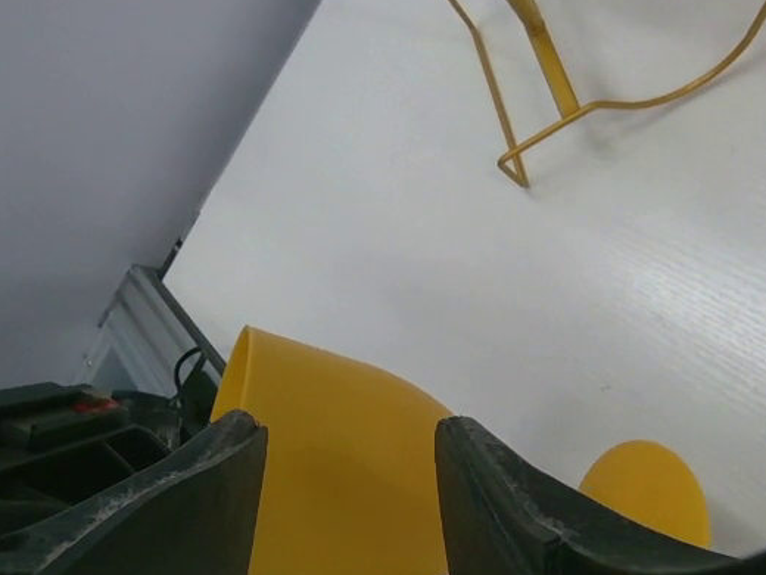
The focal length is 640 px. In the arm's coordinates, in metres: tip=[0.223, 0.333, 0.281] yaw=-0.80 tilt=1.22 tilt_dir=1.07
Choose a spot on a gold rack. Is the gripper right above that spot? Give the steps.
Gold rack: pixel (573, 109)
Spot straight below the gripper: (655, 469)
Gap right in the picture ~ -0.016 m
Gap up in the picture ~ 0.213 m
Picture right, in the arm's axes = (cos(yaw), sin(yaw)) = (cos(-0.80), sin(-0.80)) = (0.697, -0.717)
Picture up, in the arm's axes = (-sin(yaw), cos(yaw)) = (0.717, 0.697)
Move = gap right * picture right + gap up * picture up = -0.016 * (0.697, -0.717) + 0.213 * (0.717, 0.697) = (0.142, 0.160) m
Target = tip + move = (0.223, 0.333) + (0.142, 0.160) = (0.365, 0.493) m
Distance to move = sqrt(0.142**2 + 0.160**2) = 0.214 m
Lined up (within 0.02 m)? 0.214 >= 0.02, so no
